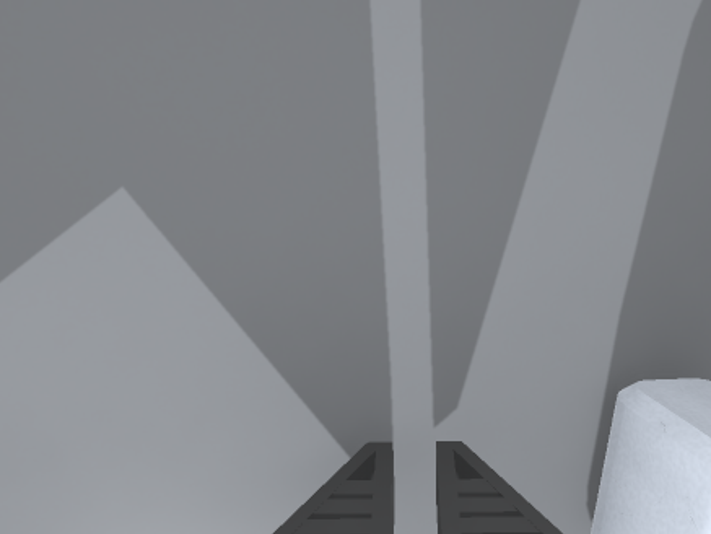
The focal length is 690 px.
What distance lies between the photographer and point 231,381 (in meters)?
0.10

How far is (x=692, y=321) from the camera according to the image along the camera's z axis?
122 millimetres

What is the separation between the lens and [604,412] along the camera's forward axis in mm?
121

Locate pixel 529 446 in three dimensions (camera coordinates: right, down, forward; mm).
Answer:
(30, 31, 119)

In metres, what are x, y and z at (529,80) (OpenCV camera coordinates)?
(0.026, -0.028, 0.101)

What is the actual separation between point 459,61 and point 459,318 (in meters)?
0.04

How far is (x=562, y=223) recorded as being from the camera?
109 mm

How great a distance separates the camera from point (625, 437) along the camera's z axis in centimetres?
11.3

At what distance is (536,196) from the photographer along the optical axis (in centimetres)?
10.6

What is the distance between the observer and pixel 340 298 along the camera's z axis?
0.334 ft

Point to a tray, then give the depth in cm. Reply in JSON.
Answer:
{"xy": [384, 196], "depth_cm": 9.9}

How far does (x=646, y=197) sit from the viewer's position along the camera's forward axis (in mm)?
112
